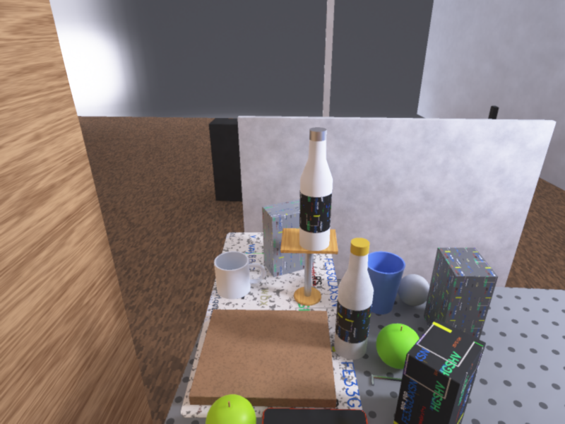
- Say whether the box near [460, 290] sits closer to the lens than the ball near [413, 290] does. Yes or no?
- Yes.
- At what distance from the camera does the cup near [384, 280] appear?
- Roughly 76.3 centimeters.
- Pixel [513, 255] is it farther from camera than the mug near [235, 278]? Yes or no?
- Yes.
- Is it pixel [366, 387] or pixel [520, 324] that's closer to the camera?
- Pixel [366, 387].
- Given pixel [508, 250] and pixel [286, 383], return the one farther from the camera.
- Pixel [508, 250].
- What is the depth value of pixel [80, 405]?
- Roughly 85.8 centimeters.
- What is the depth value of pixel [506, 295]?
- Roughly 86.6 centimeters.
